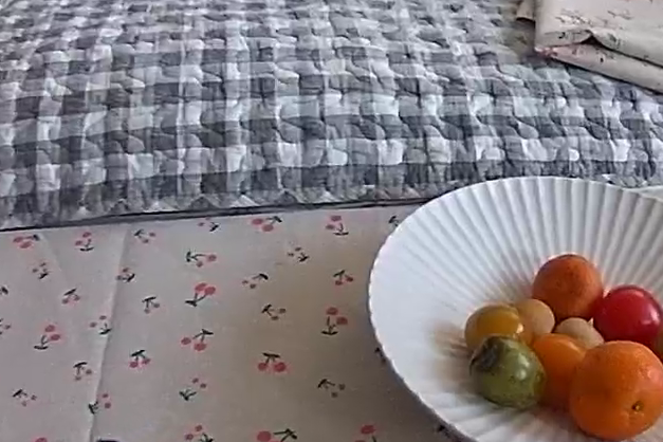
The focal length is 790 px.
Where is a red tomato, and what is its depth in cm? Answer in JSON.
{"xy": [625, 315], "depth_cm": 37.1}
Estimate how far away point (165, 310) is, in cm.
41.8
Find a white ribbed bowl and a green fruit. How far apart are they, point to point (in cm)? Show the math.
White ribbed bowl: pixel (473, 249), depth ≈ 41.4 cm
Green fruit: pixel (508, 373), depth ≈ 32.5 cm
Offset across the image ≈ 5.4 cm
Depth offset = 41.4 − 32.5 = 8.9 cm
Total distance = √(offset across the image² + depth offset²) = √(5.4² + 8.9²) = 10.4 cm
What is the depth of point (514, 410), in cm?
33.7
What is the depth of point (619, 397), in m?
0.310
